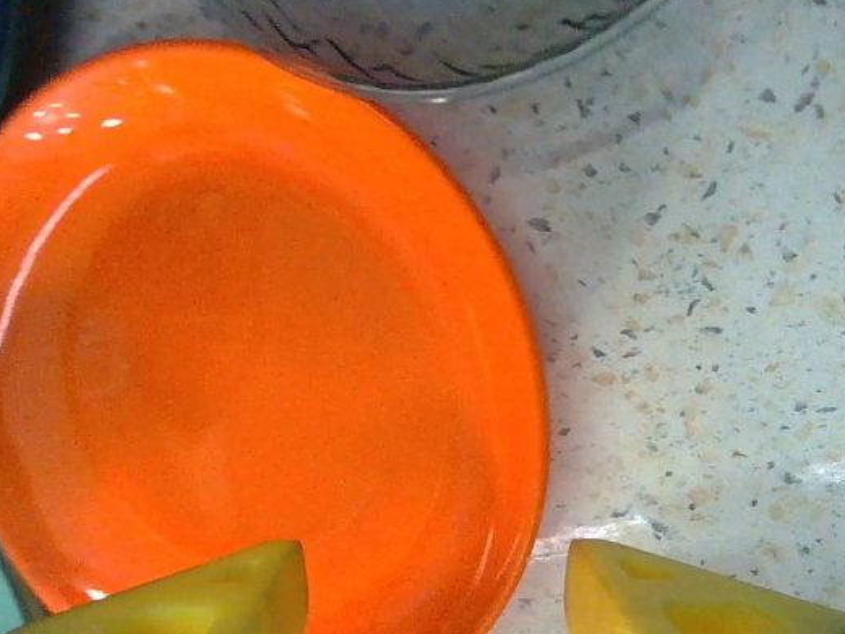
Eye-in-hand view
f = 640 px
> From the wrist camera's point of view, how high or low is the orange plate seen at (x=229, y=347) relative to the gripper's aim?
up: 0.2 inches
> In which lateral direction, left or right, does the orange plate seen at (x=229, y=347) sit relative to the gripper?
left
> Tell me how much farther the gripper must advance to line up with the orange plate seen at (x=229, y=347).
2.5 inches
